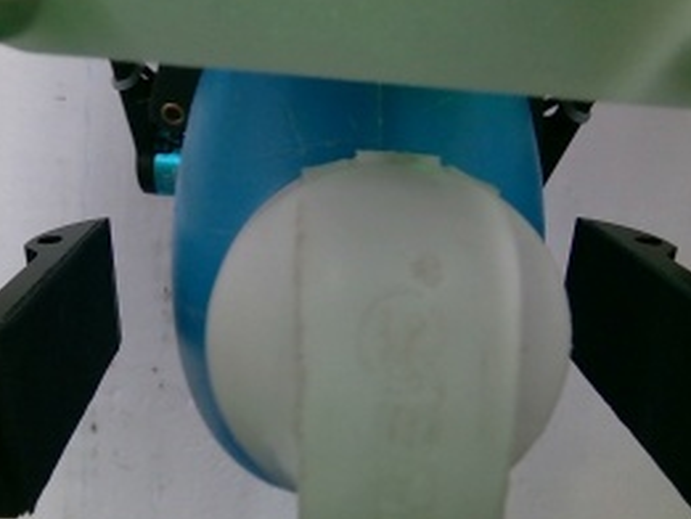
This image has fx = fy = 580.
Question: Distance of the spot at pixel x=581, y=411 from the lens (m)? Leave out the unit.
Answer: 0.282

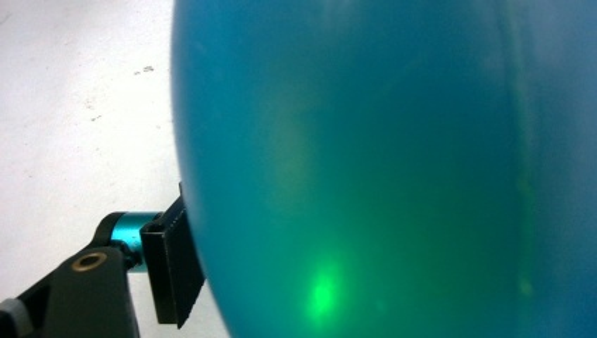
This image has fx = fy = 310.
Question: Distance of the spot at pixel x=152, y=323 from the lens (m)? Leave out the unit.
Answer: 0.164

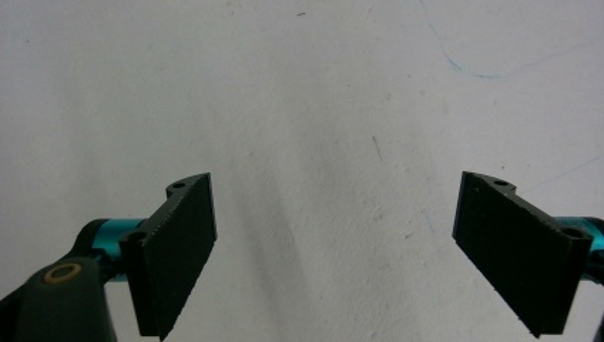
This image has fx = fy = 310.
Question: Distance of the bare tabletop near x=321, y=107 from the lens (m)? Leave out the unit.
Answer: 0.177

